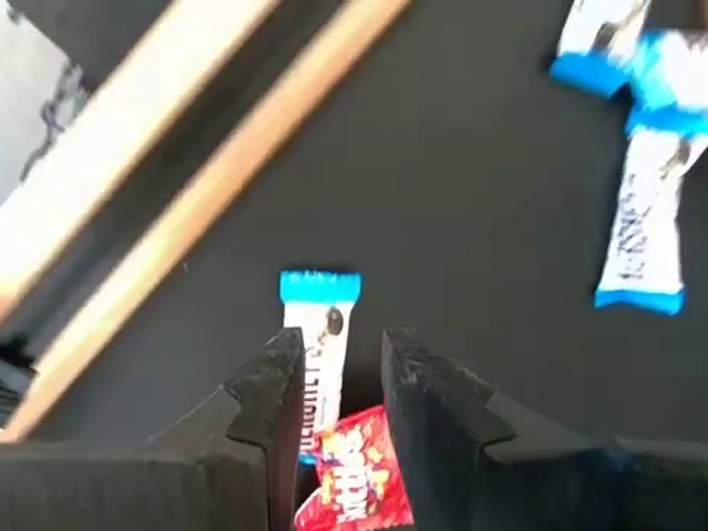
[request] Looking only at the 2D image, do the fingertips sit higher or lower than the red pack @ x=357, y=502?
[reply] higher
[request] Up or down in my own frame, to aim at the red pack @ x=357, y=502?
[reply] down
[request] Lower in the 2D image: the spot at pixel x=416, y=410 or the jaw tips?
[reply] the spot at pixel x=416, y=410
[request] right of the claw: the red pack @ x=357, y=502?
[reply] yes
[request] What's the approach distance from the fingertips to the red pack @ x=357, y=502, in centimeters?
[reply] 6.8cm
